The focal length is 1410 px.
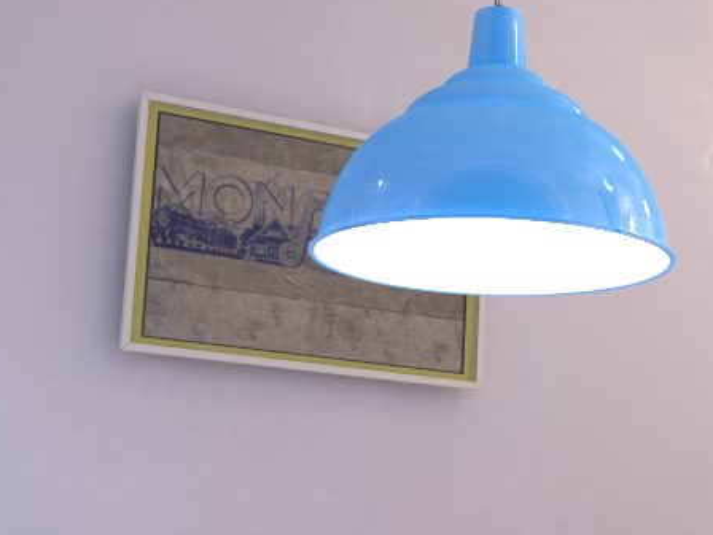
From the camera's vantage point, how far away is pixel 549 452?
3.81 m

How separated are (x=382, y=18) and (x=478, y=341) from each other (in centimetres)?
90

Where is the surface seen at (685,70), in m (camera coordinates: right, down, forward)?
(0.98, -0.59, 4.24)

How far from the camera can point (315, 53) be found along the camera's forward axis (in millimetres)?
3701

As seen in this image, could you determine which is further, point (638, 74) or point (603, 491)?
point (638, 74)

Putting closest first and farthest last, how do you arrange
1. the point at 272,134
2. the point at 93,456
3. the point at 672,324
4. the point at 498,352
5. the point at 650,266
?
the point at 650,266 → the point at 93,456 → the point at 272,134 → the point at 498,352 → the point at 672,324

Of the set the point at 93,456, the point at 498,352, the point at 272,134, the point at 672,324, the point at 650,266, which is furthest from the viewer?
the point at 672,324

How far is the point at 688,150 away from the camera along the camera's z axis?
4.19 metres

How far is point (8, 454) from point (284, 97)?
44.9 inches

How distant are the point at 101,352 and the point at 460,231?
3.92 feet

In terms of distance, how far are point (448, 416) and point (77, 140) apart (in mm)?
1183

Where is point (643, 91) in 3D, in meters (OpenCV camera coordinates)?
(0.84, -0.51, 4.15)

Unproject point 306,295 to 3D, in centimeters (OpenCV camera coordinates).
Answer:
(-12, 7, 351)

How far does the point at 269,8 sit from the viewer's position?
12.0ft

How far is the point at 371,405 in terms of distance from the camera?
3604mm

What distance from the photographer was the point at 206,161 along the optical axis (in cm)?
345

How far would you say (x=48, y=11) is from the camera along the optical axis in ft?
11.2

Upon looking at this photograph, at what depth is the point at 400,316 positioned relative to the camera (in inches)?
142

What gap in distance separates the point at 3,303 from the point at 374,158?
4.80 feet

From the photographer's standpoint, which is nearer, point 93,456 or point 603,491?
point 93,456

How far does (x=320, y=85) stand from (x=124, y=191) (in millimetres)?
615

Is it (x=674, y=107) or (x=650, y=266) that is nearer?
(x=650, y=266)

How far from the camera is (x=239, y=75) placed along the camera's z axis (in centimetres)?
359
